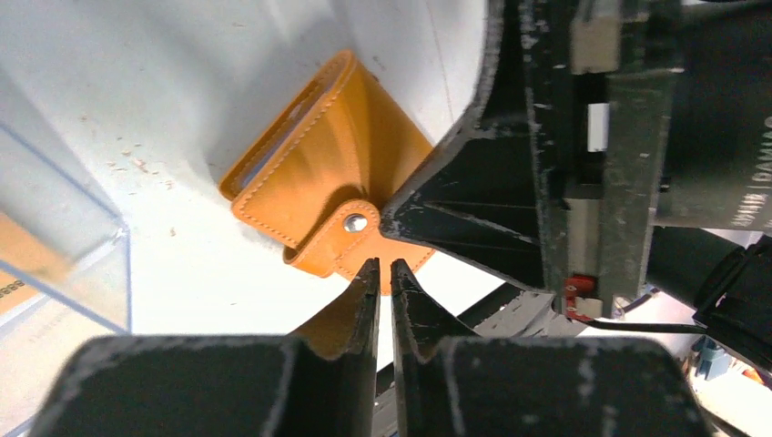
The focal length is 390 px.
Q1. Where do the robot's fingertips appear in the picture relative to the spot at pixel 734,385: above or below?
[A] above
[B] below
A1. [A] above

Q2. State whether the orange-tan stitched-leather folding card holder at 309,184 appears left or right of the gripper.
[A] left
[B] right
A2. [A] left

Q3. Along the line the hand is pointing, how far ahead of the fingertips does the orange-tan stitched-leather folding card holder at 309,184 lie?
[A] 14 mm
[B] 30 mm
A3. [B] 30 mm

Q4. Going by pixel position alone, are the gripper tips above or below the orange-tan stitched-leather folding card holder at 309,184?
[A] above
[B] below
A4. [B] below

